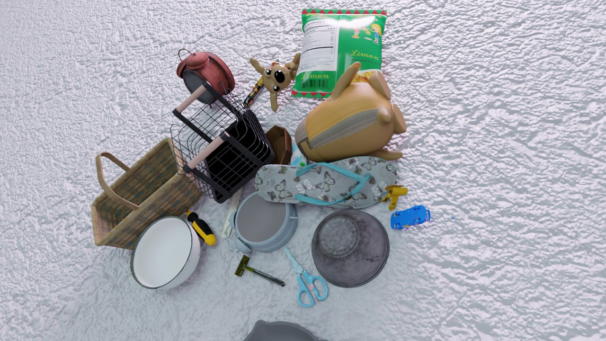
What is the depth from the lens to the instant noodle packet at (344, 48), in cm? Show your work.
Edges: (292, 96), (385, 11)
Real span across the view ≈ 27.5 cm
Span in pixels = sqrt((385 - 292)^2 + (96 - 11)^2) = 126 px
Focal length ≈ 430 px
Distance = focal length * real span / span in pixels = 430 * 27.5 / 126 = 93.8 cm
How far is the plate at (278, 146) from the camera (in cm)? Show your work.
Edges: (276, 125), (284, 164)
Real span across the view ≈ 8.5 cm
Span in pixels = sqrt((284 - 276)^2 + (164 - 125)^2) = 40 px
Distance = focal length * real span / span in pixels = 430 * 8.5 / 40 = 91.4 cm
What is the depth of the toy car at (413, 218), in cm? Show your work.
Edges: (390, 222), (430, 211)
Real span across the view ≈ 7.3 cm
Span in pixels = sqrt((430 - 390)^2 + (222 - 211)^2) = 41 px
Distance = focal length * real span / span in pixels = 430 * 7.3 / 41 = 76.6 cm
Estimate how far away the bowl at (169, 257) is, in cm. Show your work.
Edges: (166, 216), (166, 289)
Real span across the view ≈ 15.3 cm
Span in pixels = 289 - 216 = 73 px
Distance = focal length * real span / span in pixels = 430 * 15.3 / 73 = 90.1 cm
